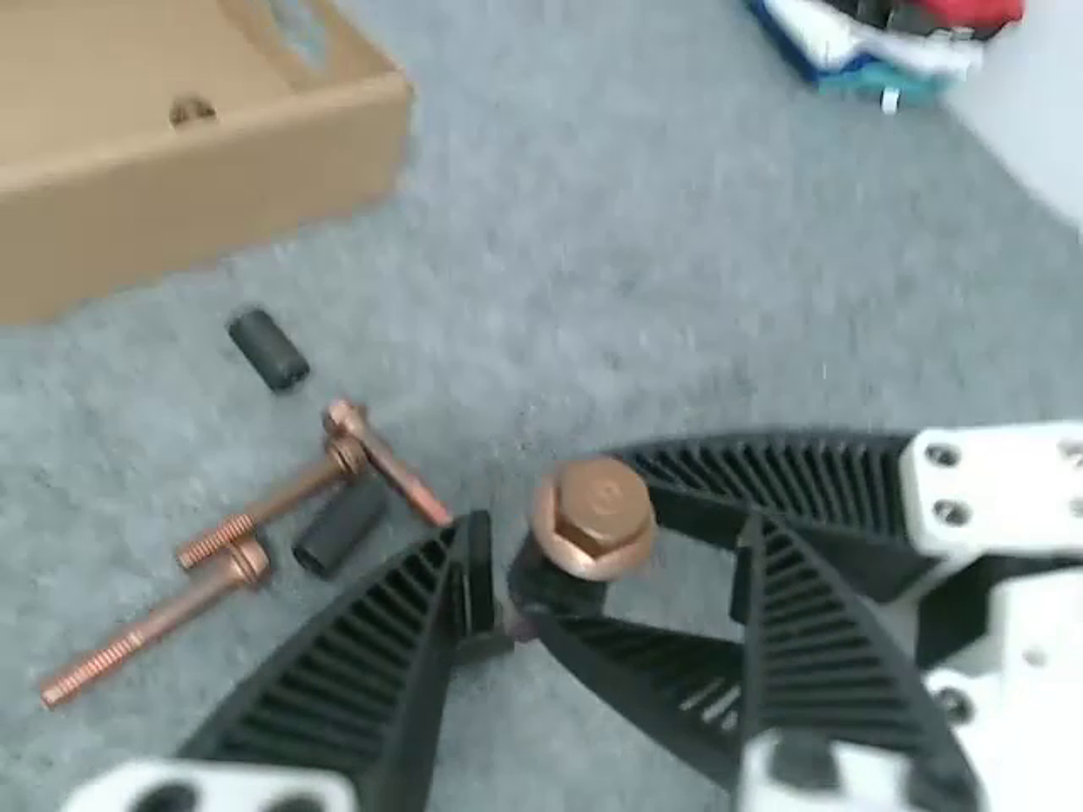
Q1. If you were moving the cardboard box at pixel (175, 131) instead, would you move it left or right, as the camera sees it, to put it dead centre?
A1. Right

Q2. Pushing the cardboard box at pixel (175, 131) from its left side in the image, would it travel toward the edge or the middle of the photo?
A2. The middle

